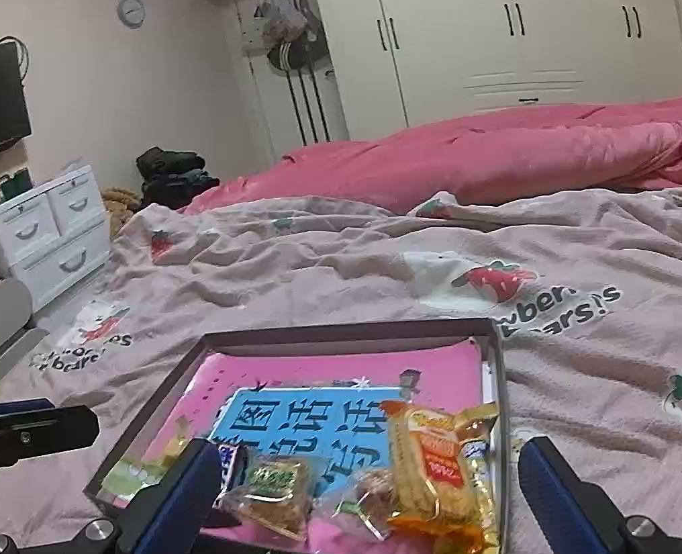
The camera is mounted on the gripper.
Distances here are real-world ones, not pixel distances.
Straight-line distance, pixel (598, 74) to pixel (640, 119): 1.550 m.
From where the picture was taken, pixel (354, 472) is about 0.259 m away.
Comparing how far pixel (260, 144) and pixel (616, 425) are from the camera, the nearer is pixel (616, 425).
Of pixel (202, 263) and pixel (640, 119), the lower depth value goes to pixel (202, 263).
